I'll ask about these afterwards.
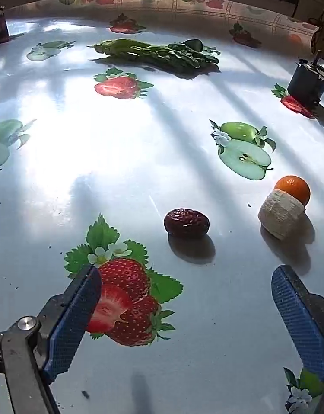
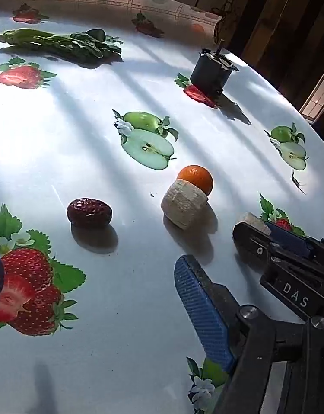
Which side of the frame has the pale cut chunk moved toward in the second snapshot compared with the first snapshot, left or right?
left

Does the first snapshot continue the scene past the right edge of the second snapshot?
no

